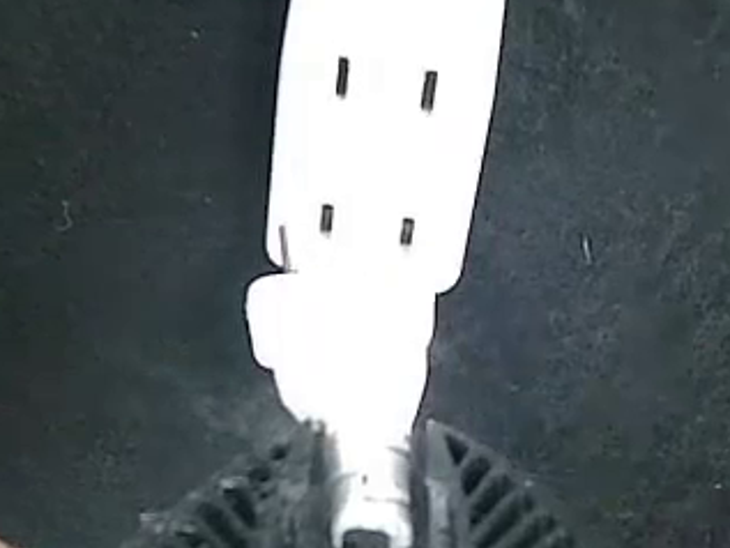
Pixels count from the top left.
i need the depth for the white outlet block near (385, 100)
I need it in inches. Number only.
5.4
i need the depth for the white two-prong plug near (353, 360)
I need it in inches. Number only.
5.4
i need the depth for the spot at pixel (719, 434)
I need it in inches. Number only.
7.1
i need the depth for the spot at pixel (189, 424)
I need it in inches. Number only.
7.4
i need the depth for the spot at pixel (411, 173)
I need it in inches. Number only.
5.5
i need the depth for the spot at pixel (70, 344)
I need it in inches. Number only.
7.2
